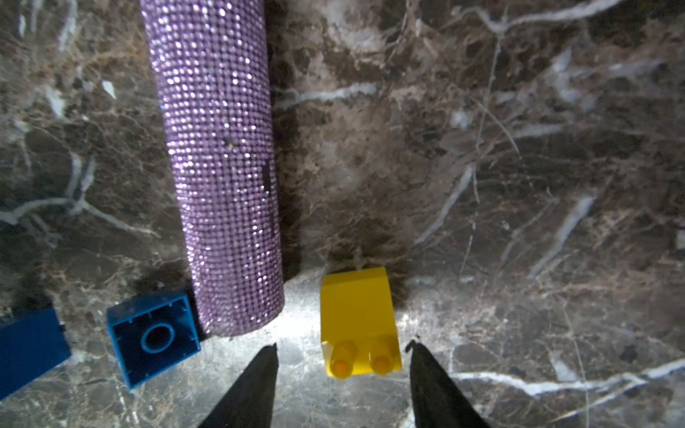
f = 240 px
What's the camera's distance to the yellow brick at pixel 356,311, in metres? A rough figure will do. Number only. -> 0.10
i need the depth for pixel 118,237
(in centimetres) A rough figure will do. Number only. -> 13
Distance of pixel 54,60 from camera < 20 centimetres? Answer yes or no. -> yes
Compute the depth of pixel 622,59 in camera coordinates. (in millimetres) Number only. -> 99
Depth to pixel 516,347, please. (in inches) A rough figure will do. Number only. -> 5
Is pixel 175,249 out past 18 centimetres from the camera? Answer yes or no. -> no
